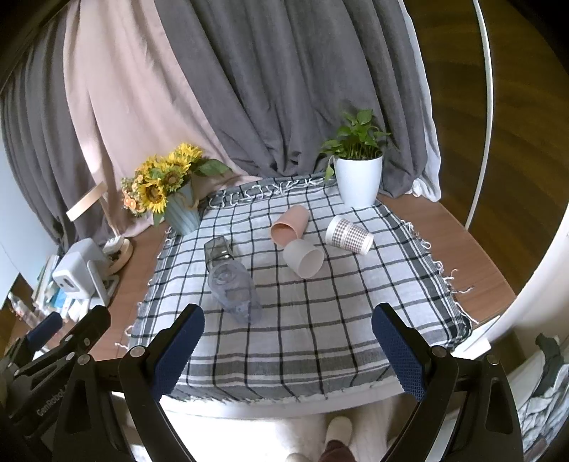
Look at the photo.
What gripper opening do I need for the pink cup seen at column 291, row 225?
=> Around 6.8 centimeters across.
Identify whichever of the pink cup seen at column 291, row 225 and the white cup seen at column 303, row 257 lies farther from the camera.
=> The pink cup is further.
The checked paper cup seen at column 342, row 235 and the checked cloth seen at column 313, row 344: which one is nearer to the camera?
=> The checked cloth sits closer.
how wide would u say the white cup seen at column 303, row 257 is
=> Approximately 8.3 centimeters.
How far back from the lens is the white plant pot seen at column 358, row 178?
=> It's 53.5 centimeters away.
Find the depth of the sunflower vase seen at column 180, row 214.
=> Depth: 61.3 centimeters.
